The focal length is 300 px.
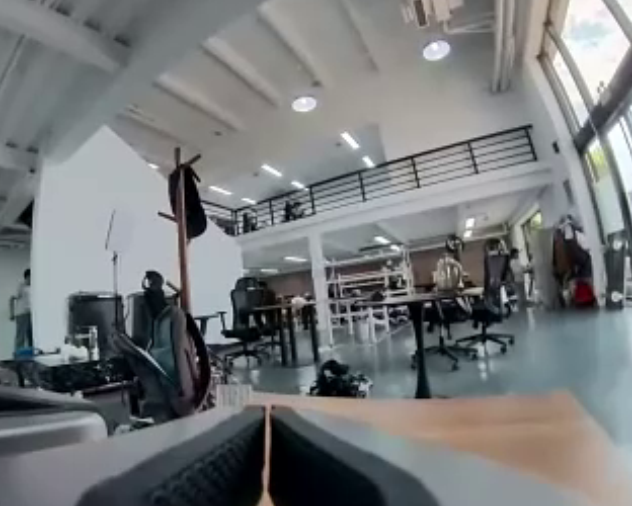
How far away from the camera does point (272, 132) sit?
6.109 m

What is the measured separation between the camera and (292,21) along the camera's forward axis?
3.937 metres

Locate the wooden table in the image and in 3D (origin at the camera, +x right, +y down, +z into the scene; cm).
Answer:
(525,436), at (41.4, 34.4, 49.0)

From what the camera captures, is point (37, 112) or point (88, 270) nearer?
point (37, 112)

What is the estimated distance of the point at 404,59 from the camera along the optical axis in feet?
16.481

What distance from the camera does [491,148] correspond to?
5101mm

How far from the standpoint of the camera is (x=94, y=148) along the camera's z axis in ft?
9.851

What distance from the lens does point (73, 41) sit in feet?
4.265

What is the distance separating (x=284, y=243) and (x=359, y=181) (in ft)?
6.466

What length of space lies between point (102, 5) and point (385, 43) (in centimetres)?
462.2

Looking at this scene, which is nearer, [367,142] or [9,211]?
[9,211]

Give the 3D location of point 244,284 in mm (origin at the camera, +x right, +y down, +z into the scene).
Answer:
(-908, 402, 3794)

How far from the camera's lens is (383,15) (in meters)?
4.035

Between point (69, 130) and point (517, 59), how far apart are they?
21.131 feet

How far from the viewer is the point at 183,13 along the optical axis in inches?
54.79

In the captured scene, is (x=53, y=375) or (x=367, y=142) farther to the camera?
(x=367, y=142)

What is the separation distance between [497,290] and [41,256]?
441.4 cm

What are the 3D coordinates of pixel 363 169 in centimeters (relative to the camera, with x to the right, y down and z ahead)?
(99.3, -171.4, 619.9)
